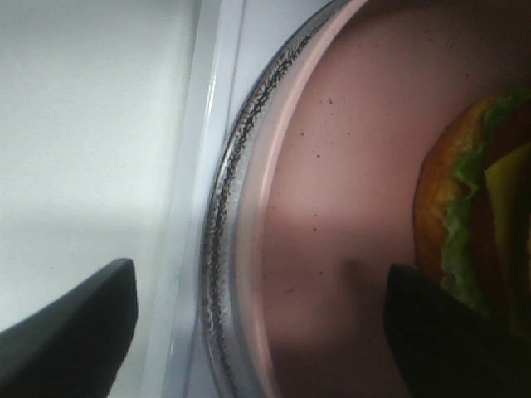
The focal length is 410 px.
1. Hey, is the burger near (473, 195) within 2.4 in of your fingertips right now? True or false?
False.
